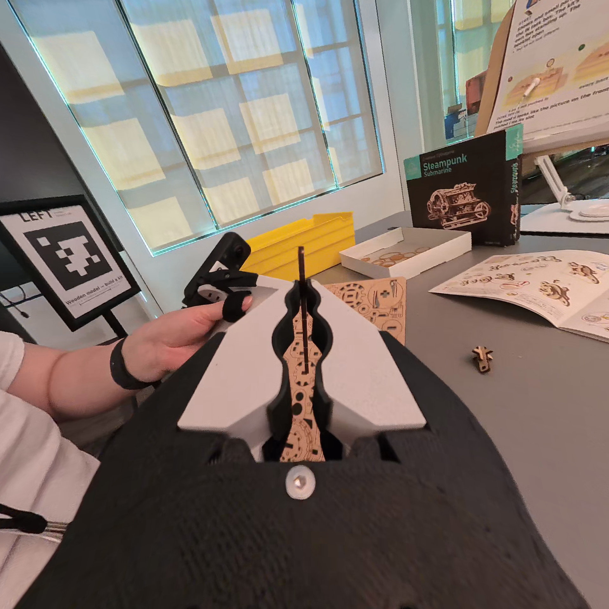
The point at (375, 105) or the point at (157, 116): which one is nearer the camera?
the point at (157, 116)
Compute the norm of the vector from the point at (546, 255) to the point at (43, 299). Measure in meters.
about 3.21 metres
Is the point at (43, 299) more distant from the camera than 4 metres?
no
Based on this photo, what's the distance between the point at (343, 144) and the point at (37, 275), in meters?
about 3.30 metres
Compare the depth of the point at (37, 275) and the point at (546, 255). Which is farther?
the point at (37, 275)
Is it more than 0.044 metres from the camera to the point at (270, 343)?
yes
Is the point at (343, 144) less than 8 metres away from where the picture was taken?
yes
